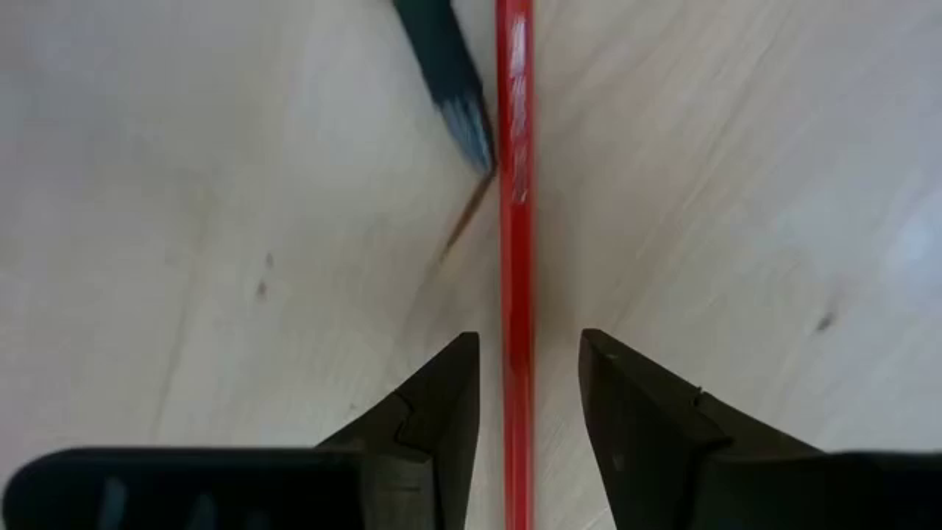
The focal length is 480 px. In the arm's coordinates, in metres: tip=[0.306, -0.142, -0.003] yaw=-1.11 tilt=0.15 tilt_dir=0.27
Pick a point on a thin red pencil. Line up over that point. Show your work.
Thin red pencil: at (511, 198)
Spot straight below the gripper: (519, 352)
Offset right in the picture ≈ -0.003 m
Offset up in the picture ≈ 0.036 m
Picture right, in the arm's axes = (cos(yaw), sin(yaw)) = (cos(-1.11), sin(-1.11)) = (0.445, -0.896)
Picture up, in the arm's axes = (-sin(yaw), cos(yaw)) = (0.896, 0.445)
Move = offset right × picture right + offset up × picture up = -0.003 × (0.445, -0.896) + 0.036 × (0.896, 0.445) = (0.031, 0.019) m
New position = tip + move = (0.306, -0.142) + (0.031, 0.019) = (0.337, -0.123) m
Length of the move = √(0.031² + 0.019²) = 0.036 m
Lined up already (within 0.02 m)? 0.036 ≥ 0.02, so no
